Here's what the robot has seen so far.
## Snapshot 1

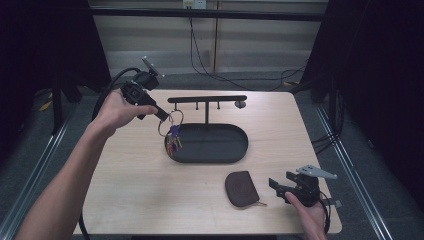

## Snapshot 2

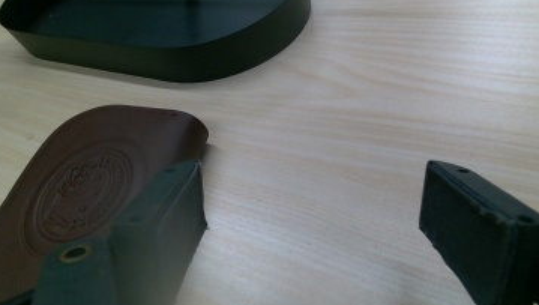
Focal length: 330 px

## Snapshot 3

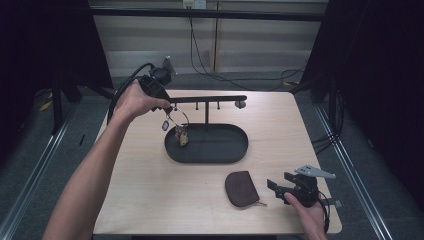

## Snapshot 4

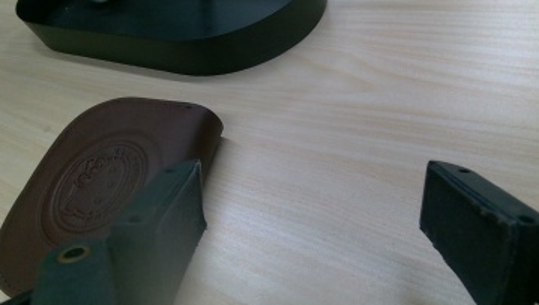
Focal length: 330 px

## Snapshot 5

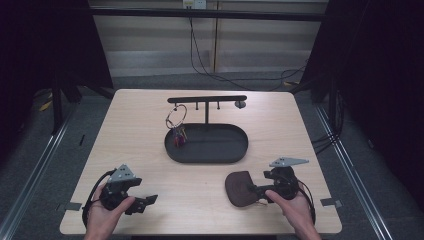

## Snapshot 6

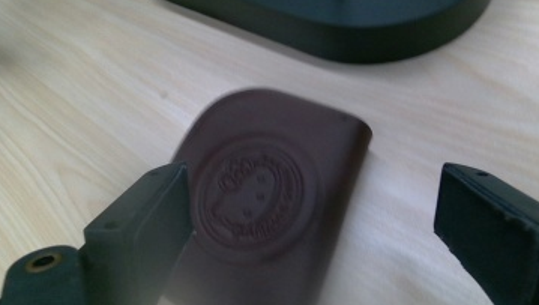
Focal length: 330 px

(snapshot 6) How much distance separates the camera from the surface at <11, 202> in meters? 0.212 metres
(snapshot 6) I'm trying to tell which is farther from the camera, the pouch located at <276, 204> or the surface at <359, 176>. The surface at <359, 176>
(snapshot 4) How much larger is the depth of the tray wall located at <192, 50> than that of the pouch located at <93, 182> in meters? 0.054 metres
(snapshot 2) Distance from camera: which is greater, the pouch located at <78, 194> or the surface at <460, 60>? The surface at <460, 60>
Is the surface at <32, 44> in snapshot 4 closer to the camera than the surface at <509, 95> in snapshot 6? Nope
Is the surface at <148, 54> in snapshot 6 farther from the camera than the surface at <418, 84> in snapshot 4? Yep
